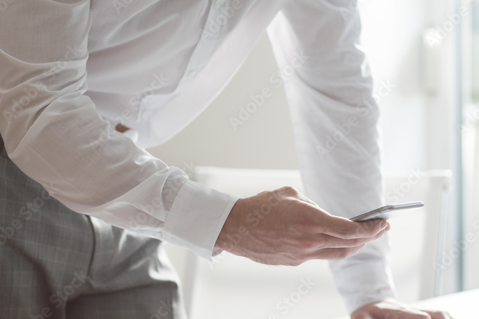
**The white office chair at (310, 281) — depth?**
Around 1.527 m.

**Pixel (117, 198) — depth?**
Around 0.943 m.

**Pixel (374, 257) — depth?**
Around 1.199 m.

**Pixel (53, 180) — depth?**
Around 0.957 m.

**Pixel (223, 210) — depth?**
Around 0.940 m.

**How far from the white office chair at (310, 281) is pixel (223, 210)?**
It's about 0.604 m.

